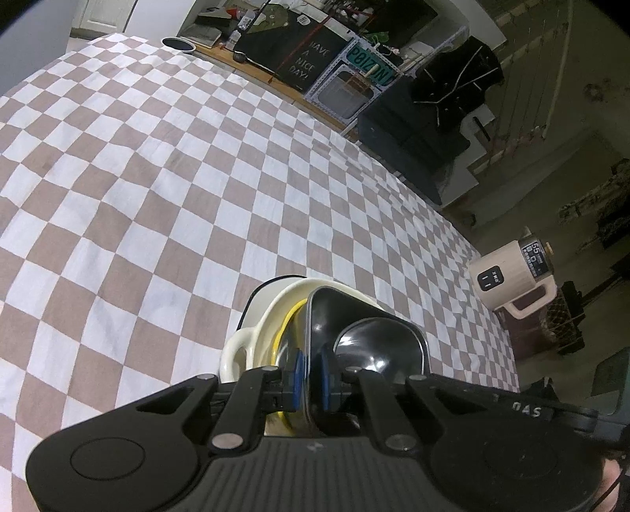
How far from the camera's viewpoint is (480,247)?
2.793m

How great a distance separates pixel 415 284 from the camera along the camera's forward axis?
1.579 feet

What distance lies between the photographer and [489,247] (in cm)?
269.3

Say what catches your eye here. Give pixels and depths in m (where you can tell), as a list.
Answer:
- black sign [311, 58]: 1.516 m
- cream handled bowl [252, 346]: 0.188 m
- black square bowl [327, 316]

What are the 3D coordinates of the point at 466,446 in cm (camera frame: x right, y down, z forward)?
(3.4, 3.6, 5.3)

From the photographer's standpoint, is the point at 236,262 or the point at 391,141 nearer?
the point at 236,262

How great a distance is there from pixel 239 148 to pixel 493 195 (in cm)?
293.7

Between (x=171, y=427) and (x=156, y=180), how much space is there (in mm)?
275

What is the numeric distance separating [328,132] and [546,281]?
2.058ft

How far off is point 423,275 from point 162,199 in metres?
0.440

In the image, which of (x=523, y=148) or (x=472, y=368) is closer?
(x=472, y=368)

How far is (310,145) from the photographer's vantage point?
46.9cm

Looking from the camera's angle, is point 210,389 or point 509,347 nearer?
point 210,389

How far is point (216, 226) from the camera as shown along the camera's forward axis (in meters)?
0.284

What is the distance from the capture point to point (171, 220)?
0.253 m

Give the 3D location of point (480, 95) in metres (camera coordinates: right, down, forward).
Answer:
(1.157, -1.343, 1.484)

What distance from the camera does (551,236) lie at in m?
2.016

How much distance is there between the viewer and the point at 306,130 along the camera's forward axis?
1.590 feet
